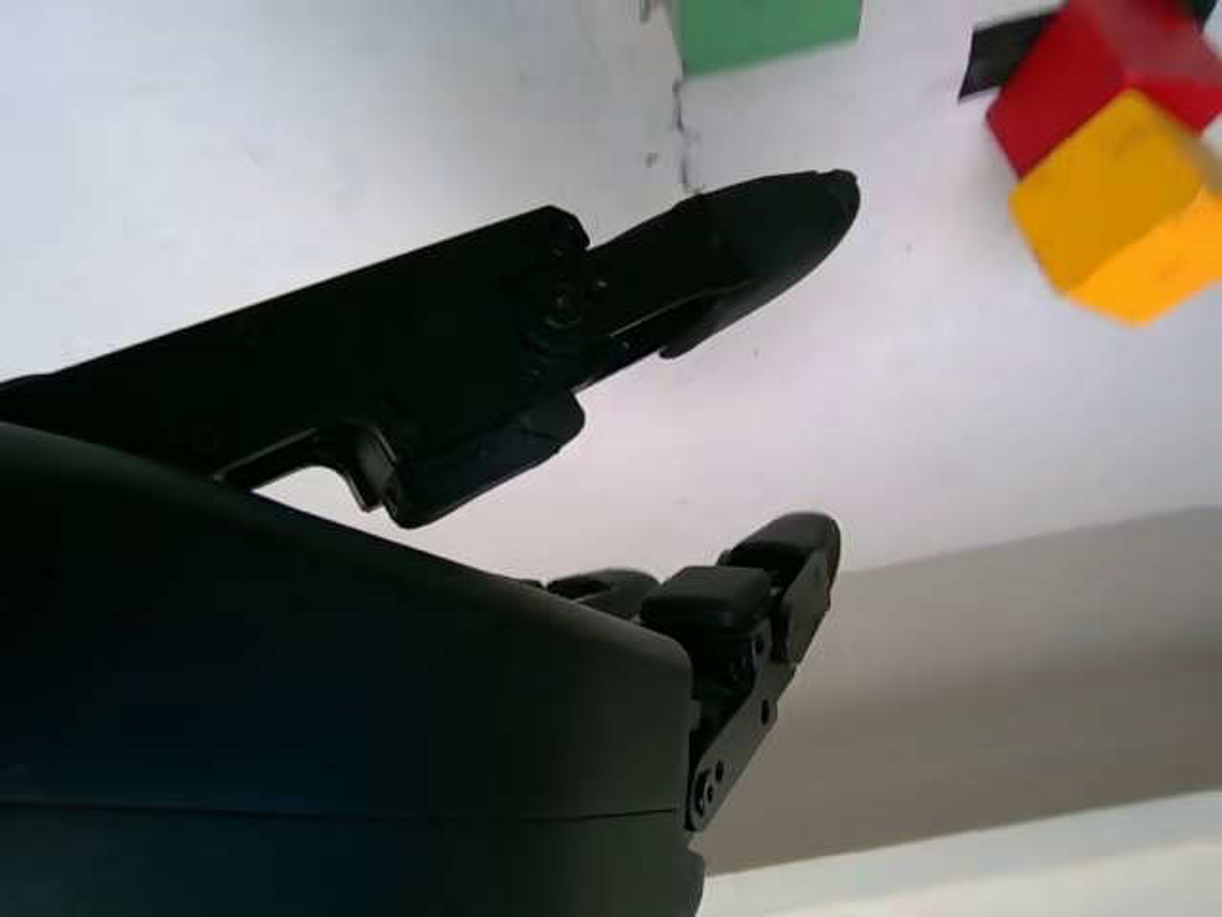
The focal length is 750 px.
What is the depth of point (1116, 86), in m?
0.229
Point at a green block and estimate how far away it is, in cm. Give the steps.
Location: (722, 33)
Endpoints: (678, 37), (854, 37)
Size in the image = 854 - 678 = 176 px
Real size ≈ 4.8 cm
Distance = focal length · real size / size in the image = 750 · 4.8 / 176 = 20.5 cm
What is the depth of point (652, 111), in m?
0.268
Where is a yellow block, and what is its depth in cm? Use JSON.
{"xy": [1117, 214], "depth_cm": 22.6}
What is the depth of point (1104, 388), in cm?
50.6
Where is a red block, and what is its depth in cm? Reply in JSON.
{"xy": [1100, 48], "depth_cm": 23.5}
